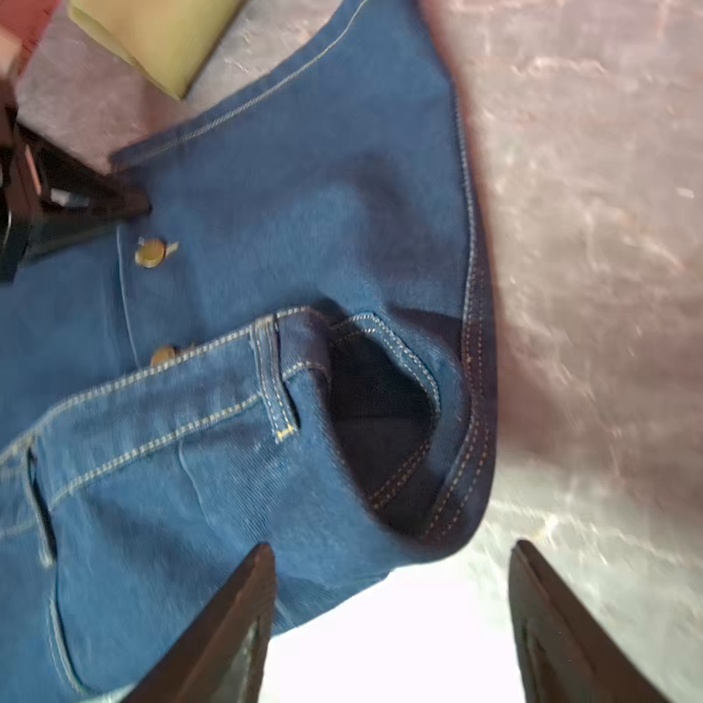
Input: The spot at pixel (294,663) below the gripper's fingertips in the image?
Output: yes
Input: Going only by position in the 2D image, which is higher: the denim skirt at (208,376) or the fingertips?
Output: the denim skirt at (208,376)
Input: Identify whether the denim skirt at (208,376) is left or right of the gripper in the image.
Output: left
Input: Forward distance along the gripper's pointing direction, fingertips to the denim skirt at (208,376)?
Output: 9.7 cm
